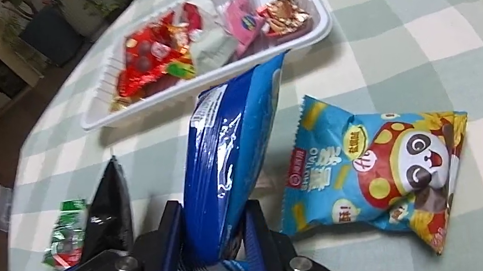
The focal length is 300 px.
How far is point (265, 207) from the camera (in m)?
0.18
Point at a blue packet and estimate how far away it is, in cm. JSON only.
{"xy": [229, 157], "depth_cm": 11.6}
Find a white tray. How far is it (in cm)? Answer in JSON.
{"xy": [311, 36], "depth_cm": 19.6}
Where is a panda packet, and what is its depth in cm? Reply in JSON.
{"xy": [379, 171], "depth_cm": 11.5}
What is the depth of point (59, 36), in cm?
210.5
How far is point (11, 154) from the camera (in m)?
1.95
